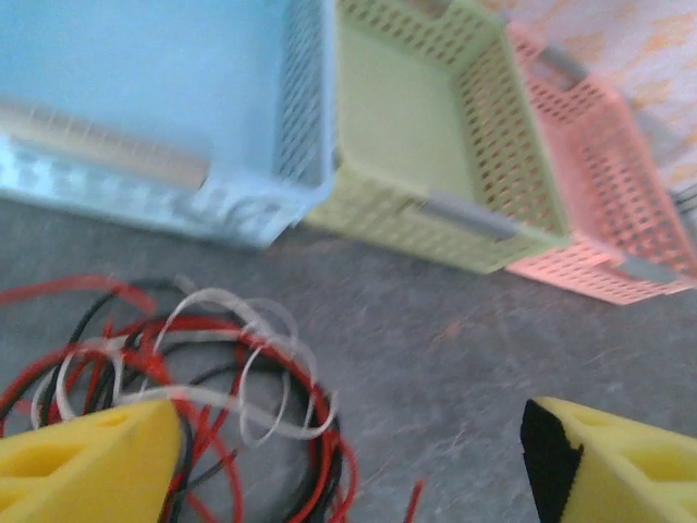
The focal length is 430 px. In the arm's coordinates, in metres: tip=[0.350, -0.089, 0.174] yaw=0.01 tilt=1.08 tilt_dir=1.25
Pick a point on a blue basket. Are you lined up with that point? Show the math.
Blue basket: pixel (172, 114)
Where the gripper would land if lowered straight down: (189, 474)
Gap right in the image ≈ -0.053 m
Gap up in the image ≈ 0.225 m
Image right, in the arm's axes = (cos(yaw), sin(yaw)) = (cos(0.01), sin(0.01)) = (1.000, 0.010)
Image up, in the arm's axes = (-sin(yaw), cos(yaw)) = (-0.010, 1.000)
Move = gap right · image right + gap up · image up = -0.053 · (1.000, 0.010) + 0.225 · (-0.010, 1.000) = (-0.055, 0.224) m
Target = tip + move = (0.350, -0.089) + (-0.055, 0.224) = (0.295, 0.135) m
Distance to move = √((-0.055)² + 0.224²) = 0.231 m
Lined up (within 0.02 m)? 0.231 ≥ 0.02, so no
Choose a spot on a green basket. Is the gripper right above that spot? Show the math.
Green basket: pixel (443, 177)
Where the gripper would land if lowered straight down: (189, 474)
Gap right in the image ≈ 0.195 m
Gap up in the image ≈ 0.271 m
Image right, in the arm's axes = (cos(yaw), sin(yaw)) = (cos(0.01), sin(0.01)) = (1.000, 0.010)
Image up, in the arm's axes = (-sin(yaw), cos(yaw)) = (-0.010, 1.000)
Move = gap right · image right + gap up · image up = 0.195 · (1.000, 0.010) + 0.271 · (-0.010, 1.000) = (0.192, 0.273) m
Target = tip + move = (0.350, -0.089) + (0.192, 0.273) = (0.542, 0.184) m
Distance to move = √(0.192² + 0.273²) = 0.334 m
Lined up (within 0.02 m)? 0.334 ≥ 0.02, so no
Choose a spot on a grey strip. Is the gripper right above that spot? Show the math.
Grey strip: pixel (471, 215)
Where the gripper would land if lowered straight down: (189, 474)
Gap right in the image ≈ 0.134 m
Gap up in the image ≈ 0.152 m
Image right, in the arm's axes = (cos(yaw), sin(yaw)) = (cos(0.01), sin(0.01)) = (1.000, 0.010)
Image up, in the arm's axes = (-sin(yaw), cos(yaw)) = (-0.010, 1.000)
Move = gap right · image right + gap up · image up = 0.134 · (1.000, 0.010) + 0.152 · (-0.010, 1.000) = (0.132, 0.153) m
Target = tip + move = (0.350, -0.089) + (0.132, 0.153) = (0.482, 0.064) m
Distance to move = √(0.132² + 0.153²) = 0.202 m
Lined up (within 0.02 m)? 0.202 ≥ 0.02, so no
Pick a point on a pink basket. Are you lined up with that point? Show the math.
Pink basket: pixel (623, 260)
Where the gripper would land if lowered straight down: (189, 474)
Gap right in the image ≈ 0.308 m
Gap up in the image ≈ 0.167 m
Image right, in the arm's axes = (cos(yaw), sin(yaw)) = (cos(0.01), sin(0.01)) = (1.000, 0.010)
Image up, in the arm's axes = (-sin(yaw), cos(yaw)) = (-0.010, 1.000)
Move = gap right · image right + gap up · image up = 0.308 · (1.000, 0.010) + 0.167 · (-0.010, 1.000) = (0.306, 0.170) m
Target = tip + move = (0.350, -0.089) + (0.306, 0.170) = (0.656, 0.081) m
Distance to move = √(0.306² + 0.170²) = 0.350 m
Lined up (within 0.02 m)? 0.350 ≥ 0.02, so no
